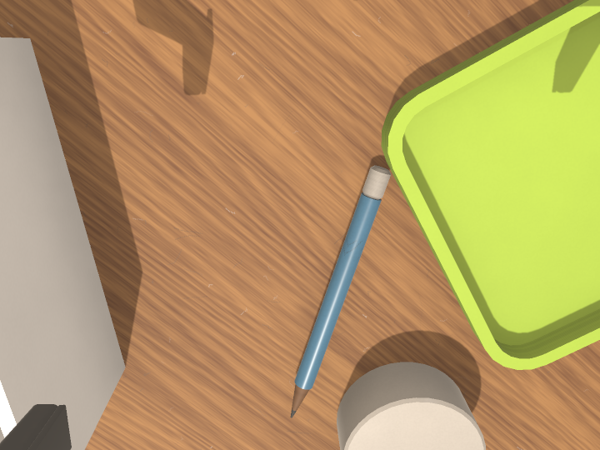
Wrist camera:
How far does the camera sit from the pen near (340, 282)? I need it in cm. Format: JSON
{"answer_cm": 20}
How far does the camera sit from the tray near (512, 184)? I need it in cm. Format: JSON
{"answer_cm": 19}
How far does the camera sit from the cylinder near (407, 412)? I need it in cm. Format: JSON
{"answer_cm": 20}
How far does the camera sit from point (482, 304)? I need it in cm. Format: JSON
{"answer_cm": 21}
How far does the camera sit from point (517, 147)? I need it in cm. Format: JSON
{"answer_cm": 19}
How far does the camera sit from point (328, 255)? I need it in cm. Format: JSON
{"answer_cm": 20}
